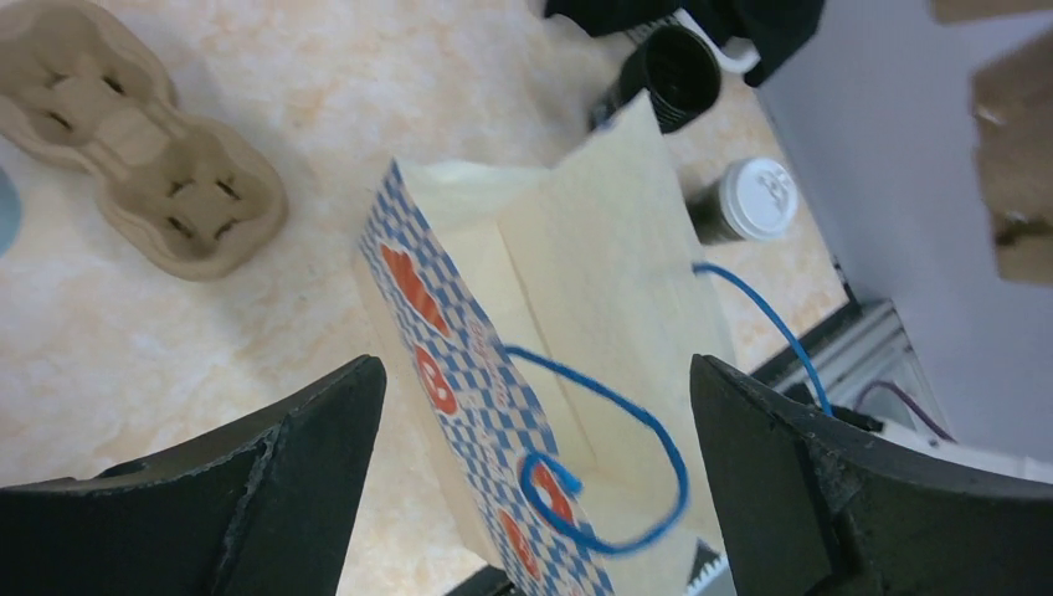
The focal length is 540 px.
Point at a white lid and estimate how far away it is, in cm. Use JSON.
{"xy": [758, 189], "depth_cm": 54.7}
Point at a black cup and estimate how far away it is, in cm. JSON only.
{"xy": [671, 67], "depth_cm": 52.5}
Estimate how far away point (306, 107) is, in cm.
48.7
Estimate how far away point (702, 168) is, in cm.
65.9
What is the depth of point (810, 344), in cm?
69.9
